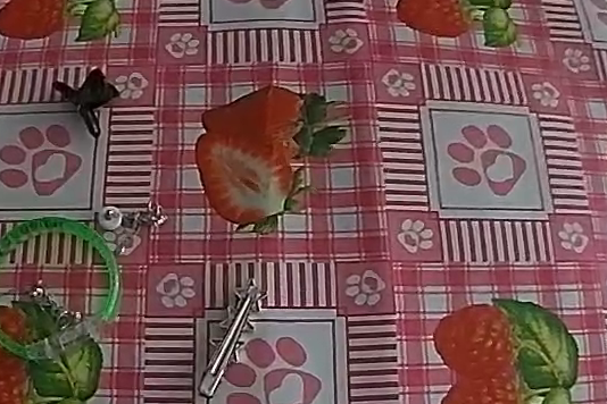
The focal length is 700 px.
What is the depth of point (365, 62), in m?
0.403
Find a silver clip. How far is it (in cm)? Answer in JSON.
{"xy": [249, 297], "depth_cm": 35.3}
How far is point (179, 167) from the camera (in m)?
0.386
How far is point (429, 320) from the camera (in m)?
0.355
